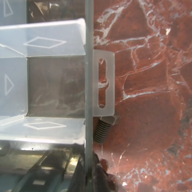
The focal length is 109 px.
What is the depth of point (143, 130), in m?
0.116
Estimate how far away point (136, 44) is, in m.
0.114
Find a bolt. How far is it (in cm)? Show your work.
Position in the image: (101, 129)
Endpoints: (94, 141), (110, 116)
Span in pixels = sqrt((110 - 94)**2 + (141 - 116)**2) = 30 px
Real span ~ 3.2 cm
Depth = focal length * real span / span in pixels = 109 * 3.2 / 30 = 11.6 cm
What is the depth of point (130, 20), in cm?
11.4
